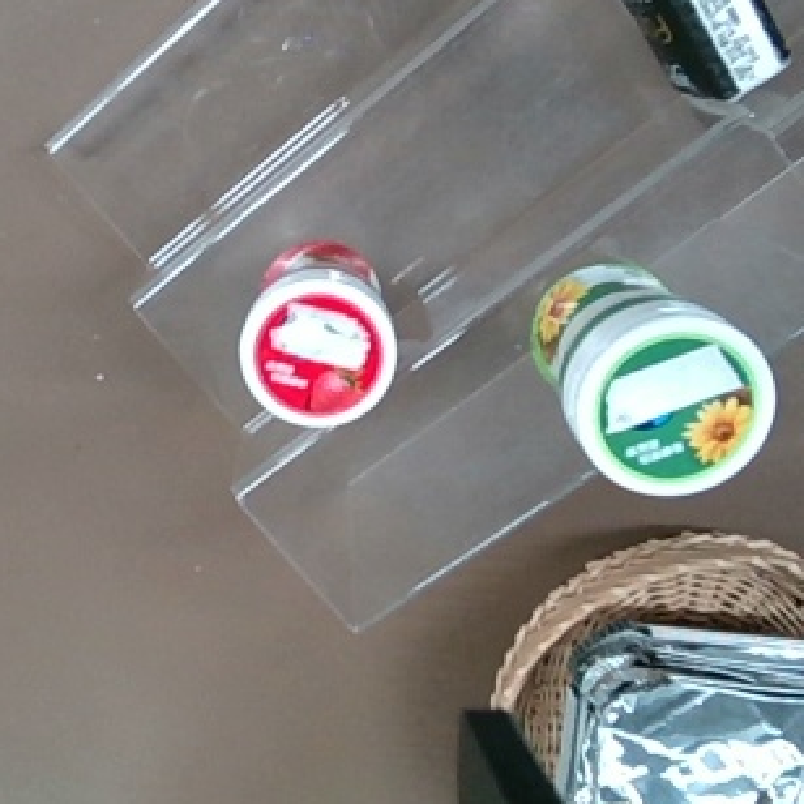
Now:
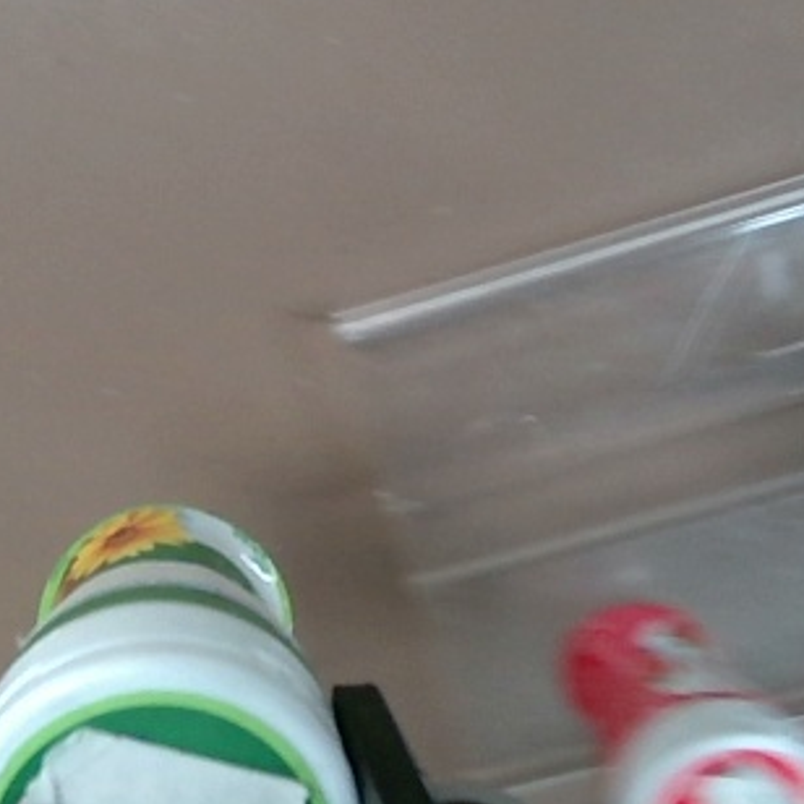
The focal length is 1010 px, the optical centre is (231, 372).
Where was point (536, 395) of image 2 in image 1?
[236, 132]
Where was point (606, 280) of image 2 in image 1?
[246, 17]
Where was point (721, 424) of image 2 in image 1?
[394, 92]
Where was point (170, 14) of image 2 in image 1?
out of view
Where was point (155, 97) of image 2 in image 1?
out of view
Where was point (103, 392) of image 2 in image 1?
out of view
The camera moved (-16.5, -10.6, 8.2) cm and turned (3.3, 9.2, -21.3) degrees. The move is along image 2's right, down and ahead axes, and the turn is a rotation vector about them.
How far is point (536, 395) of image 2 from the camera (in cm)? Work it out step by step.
Match in image 1: (236, 132)
Lens distortion: small
Without the rotation = (236, 132) rotated by (-3.3, -9.2, 21.3) degrees = (153, 179)
Parallax in x = 153 - 536 = -383 px
Pixels from centre = 153 - 231 = -78 px
Depth = (focal length · move right - pixels from centre · move ahead) / parallax = (1010 · (-16.5) - (-78) · 8.2) / (-383) = (-16665 - (-639.6)) / (-383) = -16025.4 / (-383) = 41.8 cm
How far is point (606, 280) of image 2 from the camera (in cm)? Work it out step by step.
Match in image 1: (246, 17)
Lens distortion: small
Without the rotation = (246, 17) rotated by (-3.3, -9.2, 21.3) degrees = (204, 79)
Parallax in x = 204 - 606 = -402 px
Pixels from centre = 204 - 231 = -27 px
Depth = (focal length · move right - pixels from centre · move ahead) / parallax = (1010 · (-16.5) - (-27) · 8.2) / (-402) = (-16665 - (-221.4)) / (-402) = -16443.6 / (-402) = 40.9 cm
